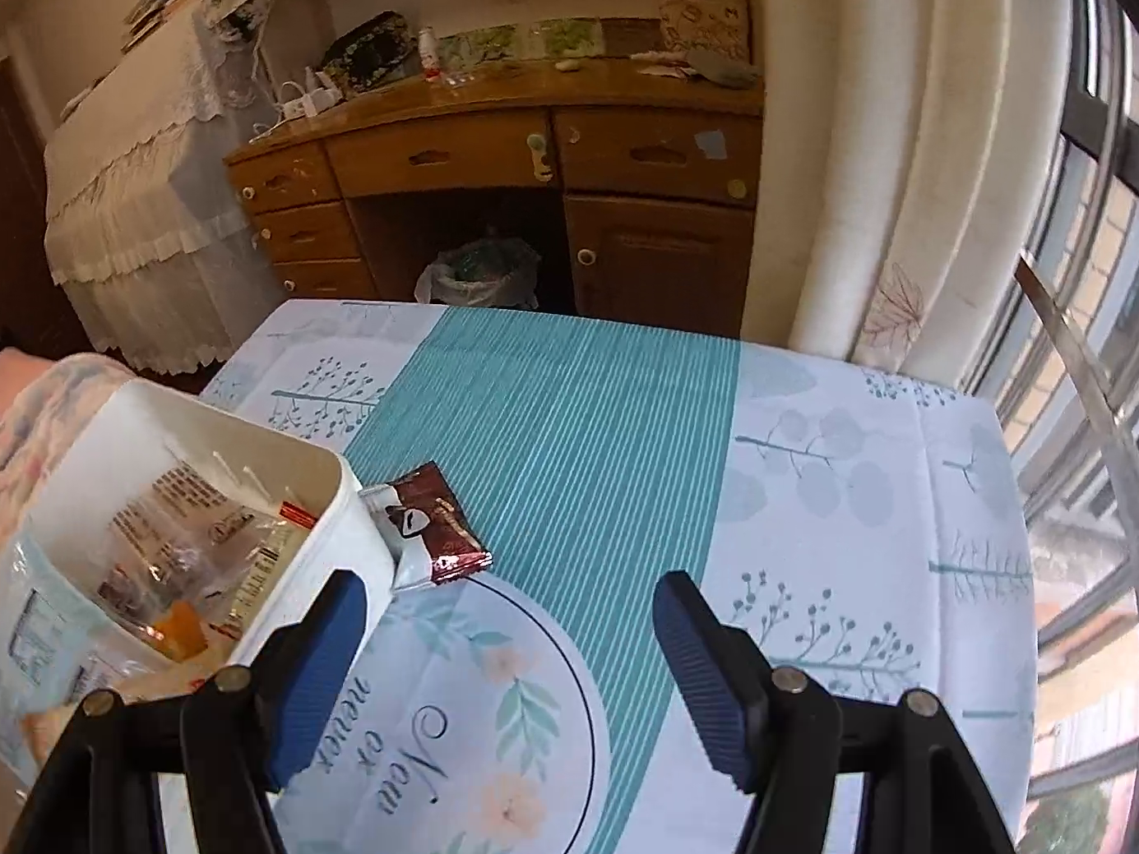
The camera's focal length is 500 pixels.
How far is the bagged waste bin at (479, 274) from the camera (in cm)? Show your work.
Real size ≈ 29.4 cm
Edge pixels: (424, 270), (536, 274)
Size in pixels = √((536 − 424)² + (274 − 270)²) = 112 px
Depth = focal length × real size / size in pixels = 500 × 29.4 / 112 = 131.2 cm
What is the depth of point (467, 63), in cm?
107.7
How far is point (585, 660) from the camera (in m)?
0.215
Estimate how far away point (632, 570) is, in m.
0.239
